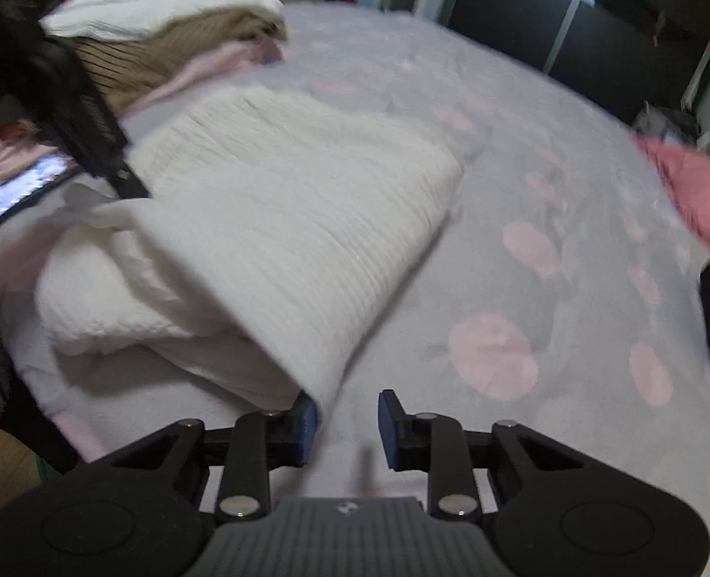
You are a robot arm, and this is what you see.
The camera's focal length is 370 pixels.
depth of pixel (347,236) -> About 0.203 m from the camera.
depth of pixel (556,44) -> About 1.713 m from the camera.
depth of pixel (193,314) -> About 0.171 m from the camera.
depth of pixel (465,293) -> About 0.266 m from the camera.
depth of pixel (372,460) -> About 0.176 m from the camera.
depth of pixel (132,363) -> About 0.182 m from the camera.
